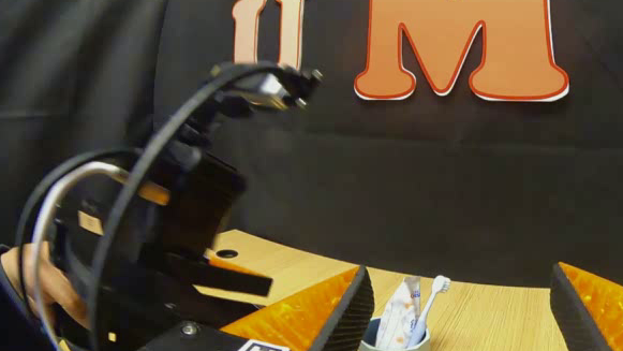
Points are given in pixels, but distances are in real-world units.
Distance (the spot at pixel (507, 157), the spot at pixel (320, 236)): 46 centimetres
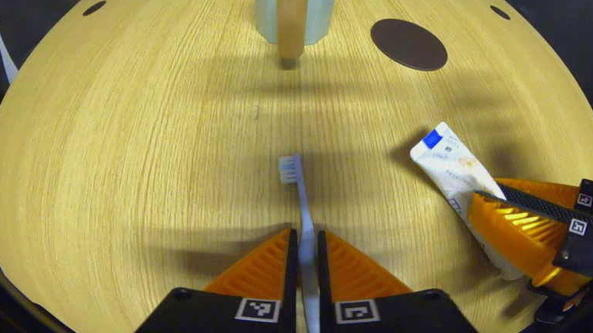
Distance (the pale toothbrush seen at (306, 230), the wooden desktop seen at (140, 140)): 15 centimetres
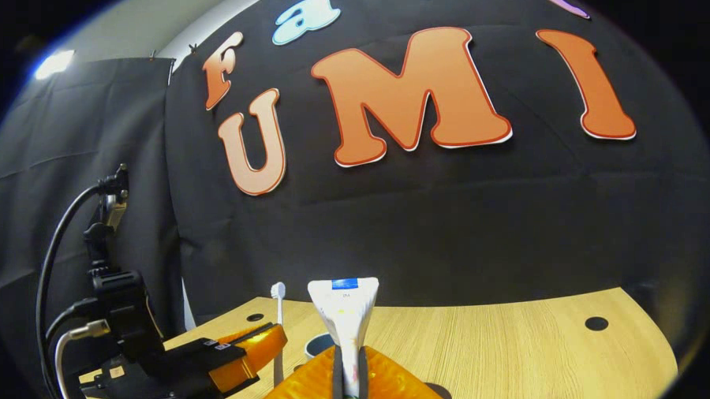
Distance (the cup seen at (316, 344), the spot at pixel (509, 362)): 31 centimetres
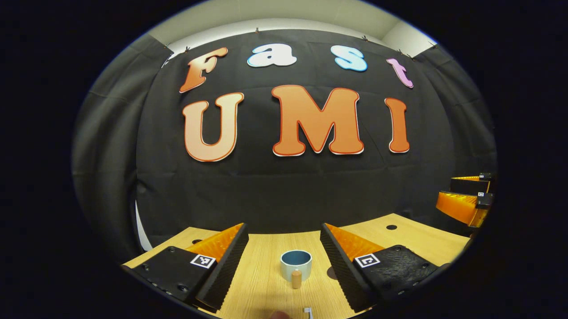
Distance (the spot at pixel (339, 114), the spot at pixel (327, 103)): 7 centimetres
